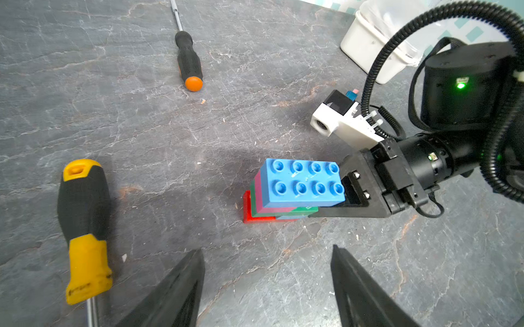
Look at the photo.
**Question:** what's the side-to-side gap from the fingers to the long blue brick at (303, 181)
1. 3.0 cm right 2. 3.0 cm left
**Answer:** 1

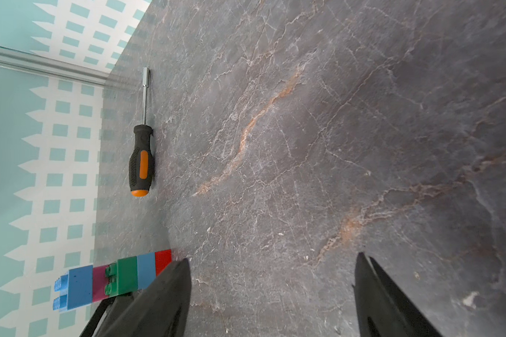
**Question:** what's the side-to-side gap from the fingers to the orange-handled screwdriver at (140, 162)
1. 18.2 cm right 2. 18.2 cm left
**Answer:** 2

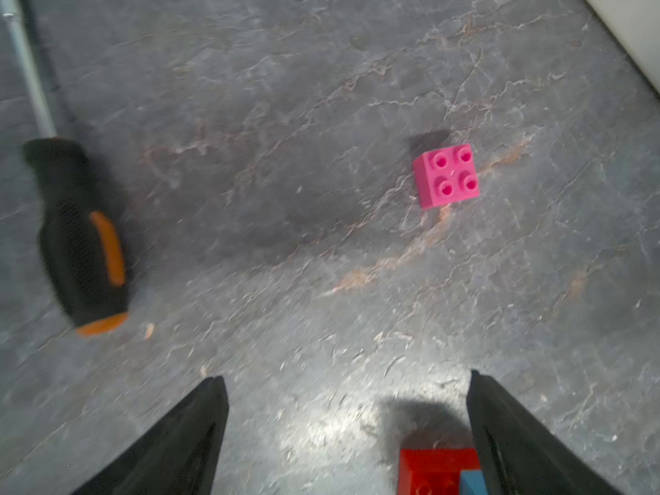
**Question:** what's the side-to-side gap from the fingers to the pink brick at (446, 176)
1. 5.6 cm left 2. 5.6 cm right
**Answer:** 2

